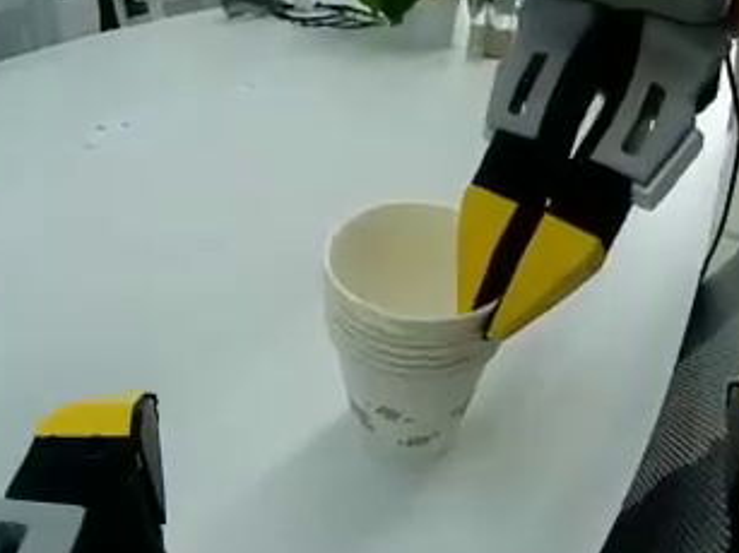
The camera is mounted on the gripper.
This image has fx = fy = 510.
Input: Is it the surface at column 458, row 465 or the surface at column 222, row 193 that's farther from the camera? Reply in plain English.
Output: The surface at column 222, row 193 is the farther one.
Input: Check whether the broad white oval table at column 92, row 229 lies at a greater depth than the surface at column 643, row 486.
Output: Yes
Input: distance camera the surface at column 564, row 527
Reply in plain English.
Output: 21.1 cm from the camera.
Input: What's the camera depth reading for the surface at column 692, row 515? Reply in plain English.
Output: Its depth is about 21.4 cm.
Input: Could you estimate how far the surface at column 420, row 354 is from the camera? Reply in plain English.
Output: It's roughly 17.8 cm from the lens.
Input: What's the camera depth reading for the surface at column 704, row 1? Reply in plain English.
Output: Roughly 11.7 cm.
